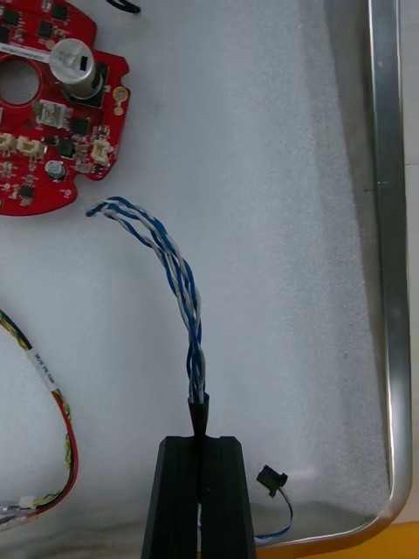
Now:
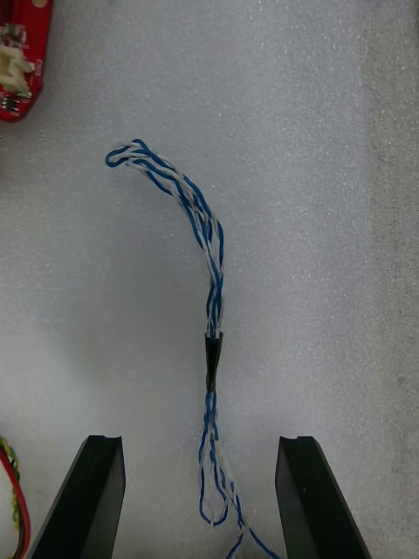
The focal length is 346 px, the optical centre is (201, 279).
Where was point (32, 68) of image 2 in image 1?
[112, 150]
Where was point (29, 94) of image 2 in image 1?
[108, 165]
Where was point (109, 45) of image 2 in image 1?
[156, 133]
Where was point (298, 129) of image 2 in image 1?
[274, 187]
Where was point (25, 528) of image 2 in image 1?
[74, 466]
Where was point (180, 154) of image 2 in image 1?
[198, 201]
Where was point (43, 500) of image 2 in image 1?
[86, 447]
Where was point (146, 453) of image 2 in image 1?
[164, 410]
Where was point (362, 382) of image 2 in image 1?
[319, 358]
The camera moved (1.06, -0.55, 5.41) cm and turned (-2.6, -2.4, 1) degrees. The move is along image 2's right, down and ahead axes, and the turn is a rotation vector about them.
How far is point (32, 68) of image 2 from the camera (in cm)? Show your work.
In image 1: (112, 150)
Lens distortion: small
With the camera's turn undone = (112, 150) rotated by (2.6, 2.4, -1) degrees = (123, 135)
Disparity in x = 123 − 32 = 91 px
Pixels from centre = 123 − 201 = -78 px
Depth = (focal length × move right − pixels from centre × move ahead) ÷ disparity = (346 × 1.06 − (-78) × 5.41) ÷ 91 = (366.76 − (-421.98)) ÷ 91 = 788.74 ÷ 91 = 8.7 cm
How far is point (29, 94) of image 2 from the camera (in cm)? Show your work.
In image 1: (108, 165)
Lens distortion: small
With the camera's turn undone = (108, 165) rotated by (2.6, 2.4, -1) degrees = (120, 150)
Disparity in x = 120 − 29 = 91 px
Pixels from centre = 120 − 201 = -81 px
Depth = (focal length × move right − pixels from centre × move ahead) ÷ disparity = (346 × 1.06 − (-81) × 5.41) ÷ 91 = (366.76 − (-438.21)) ÷ 91 = 804.97 ÷ 91 = 8.8 cm
